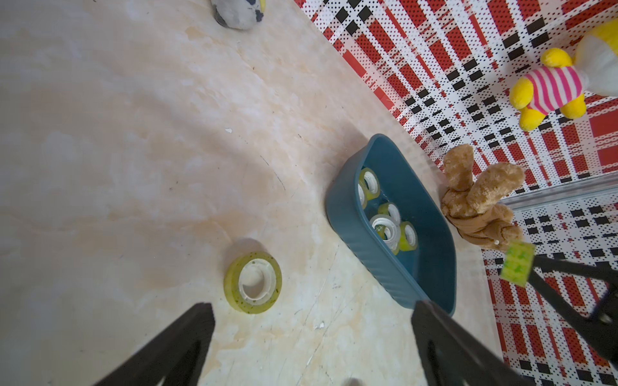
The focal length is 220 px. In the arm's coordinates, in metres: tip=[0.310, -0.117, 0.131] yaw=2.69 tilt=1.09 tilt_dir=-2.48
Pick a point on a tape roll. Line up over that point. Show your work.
Tape roll: pixel (252, 283)
Going straight down, the gripper lands at: (216, 308)
Gap right in the picture ≈ 0.028 m
Gap up in the picture ≈ 0.019 m
Picture right, in the arm's axes = (cos(yaw), sin(yaw)) = (cos(2.69), sin(2.69)) = (-0.900, 0.436)
Picture up, in the arm's axes = (-sin(yaw), cos(yaw)) = (-0.436, -0.900)
Move = gap right · picture right + gap up · picture up = 0.028 · (-0.900, 0.436) + 0.019 · (-0.436, -0.900) = (-0.033, -0.005) m
Target = tip + move = (0.310, -0.117) + (-0.033, -0.005) = (0.277, -0.122) m
Distance to move = √((-0.033)² + (-0.005)²) = 0.033 m
Lined up before the move (within 0.02 m)? 0.033 ≥ 0.02, so no
